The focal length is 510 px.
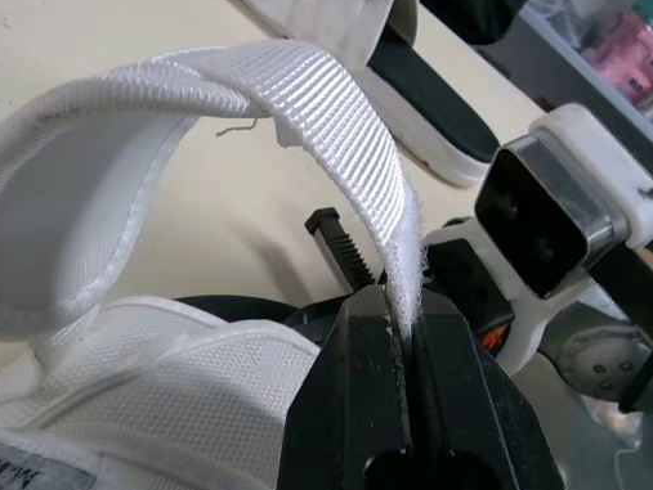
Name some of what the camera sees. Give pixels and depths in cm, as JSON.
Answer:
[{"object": "strap", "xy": [320, 108], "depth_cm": 7.5}]

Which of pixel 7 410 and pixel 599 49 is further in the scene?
pixel 599 49

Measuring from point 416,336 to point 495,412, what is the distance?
16 millimetres

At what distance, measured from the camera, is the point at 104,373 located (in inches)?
4.41

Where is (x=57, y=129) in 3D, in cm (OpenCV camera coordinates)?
(-3.6, -1.5, 6.9)

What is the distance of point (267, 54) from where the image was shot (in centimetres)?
7.7

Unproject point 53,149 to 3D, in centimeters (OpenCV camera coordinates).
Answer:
(-3.9, -1.4, 7.5)

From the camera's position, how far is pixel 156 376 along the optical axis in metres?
0.112

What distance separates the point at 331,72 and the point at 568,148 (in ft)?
0.301

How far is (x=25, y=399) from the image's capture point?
10.7 cm

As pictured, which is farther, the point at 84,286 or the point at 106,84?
the point at 84,286

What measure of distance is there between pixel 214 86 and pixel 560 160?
0.109 meters

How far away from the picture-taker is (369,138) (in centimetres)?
8.0

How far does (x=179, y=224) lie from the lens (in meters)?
0.205

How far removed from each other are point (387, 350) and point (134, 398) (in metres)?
0.064

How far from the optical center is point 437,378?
0.213 feet

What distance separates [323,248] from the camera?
20.1 centimetres
